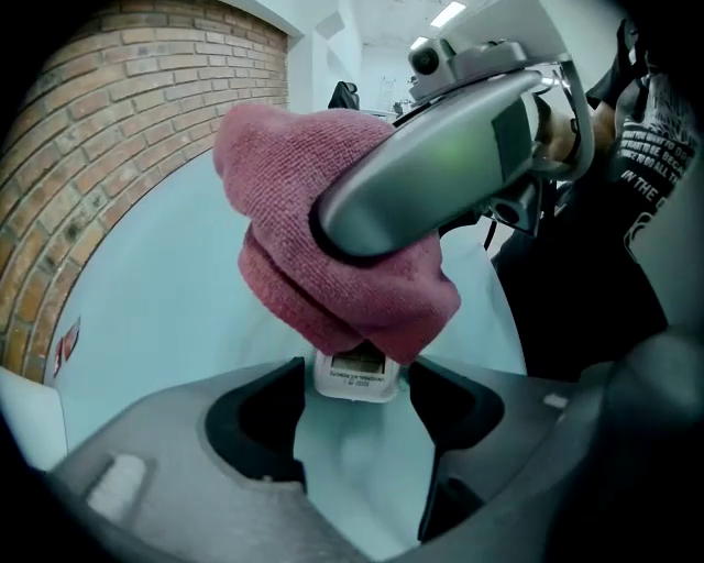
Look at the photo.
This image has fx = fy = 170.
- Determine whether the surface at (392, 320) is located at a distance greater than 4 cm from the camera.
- Yes
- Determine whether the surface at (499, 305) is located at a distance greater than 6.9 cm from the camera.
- Yes
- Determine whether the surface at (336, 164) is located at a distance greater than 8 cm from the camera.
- No
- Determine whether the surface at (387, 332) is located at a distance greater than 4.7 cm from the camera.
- Yes
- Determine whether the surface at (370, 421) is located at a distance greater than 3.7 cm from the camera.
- Yes
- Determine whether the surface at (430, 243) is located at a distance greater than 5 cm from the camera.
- Yes
